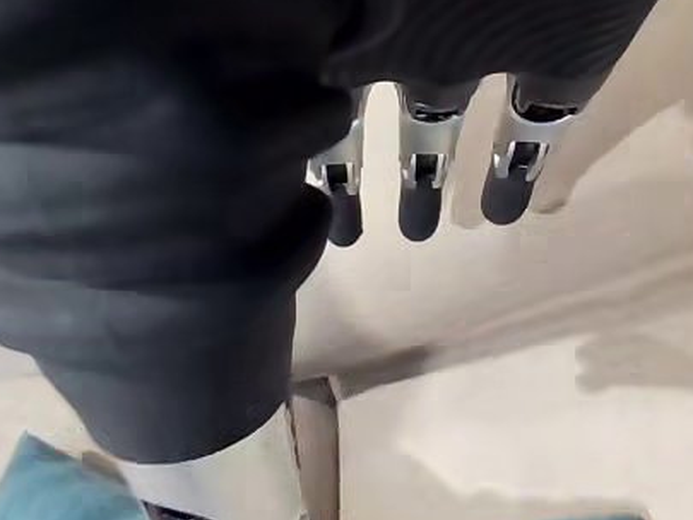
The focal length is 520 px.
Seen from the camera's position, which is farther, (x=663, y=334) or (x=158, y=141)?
(x=663, y=334)

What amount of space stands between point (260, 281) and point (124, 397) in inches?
0.97

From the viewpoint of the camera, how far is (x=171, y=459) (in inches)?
3.09

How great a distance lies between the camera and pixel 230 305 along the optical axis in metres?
0.068

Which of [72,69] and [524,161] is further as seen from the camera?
[524,161]

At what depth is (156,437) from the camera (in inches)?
2.94

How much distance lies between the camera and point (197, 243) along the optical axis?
2.30 inches

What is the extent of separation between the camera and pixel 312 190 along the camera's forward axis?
0.243 ft

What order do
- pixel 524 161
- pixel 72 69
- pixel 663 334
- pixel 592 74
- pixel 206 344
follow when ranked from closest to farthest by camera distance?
1. pixel 72 69
2. pixel 206 344
3. pixel 592 74
4. pixel 524 161
5. pixel 663 334

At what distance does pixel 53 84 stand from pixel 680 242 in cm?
18.7

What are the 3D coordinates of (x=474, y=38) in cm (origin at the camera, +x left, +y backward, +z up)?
(-1.7, -7.3, 2.8)

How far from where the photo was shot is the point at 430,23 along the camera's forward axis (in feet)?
0.226

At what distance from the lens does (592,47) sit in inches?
3.25

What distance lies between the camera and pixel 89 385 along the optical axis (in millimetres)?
68

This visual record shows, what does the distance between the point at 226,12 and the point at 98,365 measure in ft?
0.142

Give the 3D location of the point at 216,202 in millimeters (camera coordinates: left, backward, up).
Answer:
(14, -55, 6)

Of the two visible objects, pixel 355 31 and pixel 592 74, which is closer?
pixel 355 31

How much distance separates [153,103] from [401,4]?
32mm

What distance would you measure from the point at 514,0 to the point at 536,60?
0.050 feet

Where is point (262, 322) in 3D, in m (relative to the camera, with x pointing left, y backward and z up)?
(0.012, -0.074, -0.009)

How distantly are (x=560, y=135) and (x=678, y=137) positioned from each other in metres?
0.050

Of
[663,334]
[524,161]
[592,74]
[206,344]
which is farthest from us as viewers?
[663,334]

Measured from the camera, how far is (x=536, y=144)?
0.436 ft
